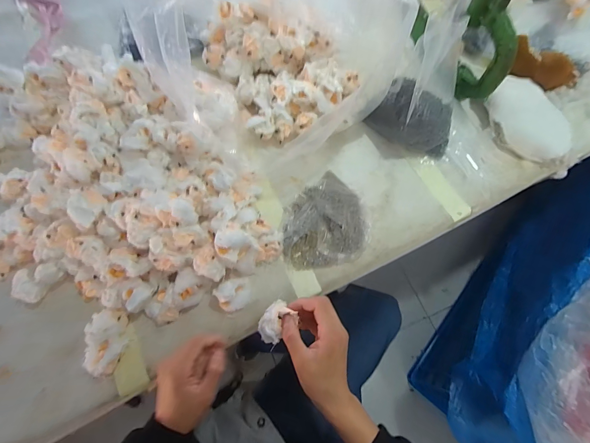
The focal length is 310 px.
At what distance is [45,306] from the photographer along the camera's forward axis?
51.6 centimetres

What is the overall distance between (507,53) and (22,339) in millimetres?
914

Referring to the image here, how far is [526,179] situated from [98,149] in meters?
0.79

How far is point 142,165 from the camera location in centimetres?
52.2

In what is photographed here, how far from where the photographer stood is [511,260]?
3.095 ft

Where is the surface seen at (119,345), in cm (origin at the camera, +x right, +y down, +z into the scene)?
(-26.9, 19.0, 47.6)

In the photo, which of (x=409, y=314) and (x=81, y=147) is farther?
(x=409, y=314)

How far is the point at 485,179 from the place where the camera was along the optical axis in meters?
0.60

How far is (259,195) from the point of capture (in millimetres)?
584

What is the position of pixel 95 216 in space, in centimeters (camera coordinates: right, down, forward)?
(-30.4, -0.8, 47.3)

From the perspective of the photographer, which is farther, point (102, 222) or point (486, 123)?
point (486, 123)

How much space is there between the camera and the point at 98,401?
0.49 metres

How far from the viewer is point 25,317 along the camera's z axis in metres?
0.50

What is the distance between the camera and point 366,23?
565 millimetres

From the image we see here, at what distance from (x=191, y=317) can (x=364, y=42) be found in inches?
23.01

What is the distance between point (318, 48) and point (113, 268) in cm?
56.5

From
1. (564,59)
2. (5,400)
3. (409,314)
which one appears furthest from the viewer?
(409,314)

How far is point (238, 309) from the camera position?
503 millimetres

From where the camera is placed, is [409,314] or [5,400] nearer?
[5,400]

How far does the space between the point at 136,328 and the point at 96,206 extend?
0.669 ft

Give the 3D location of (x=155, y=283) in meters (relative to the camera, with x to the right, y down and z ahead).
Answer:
(-0.226, 0.100, 0.502)

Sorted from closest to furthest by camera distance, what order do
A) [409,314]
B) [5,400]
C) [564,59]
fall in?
[5,400], [564,59], [409,314]

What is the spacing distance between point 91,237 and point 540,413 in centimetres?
86.4
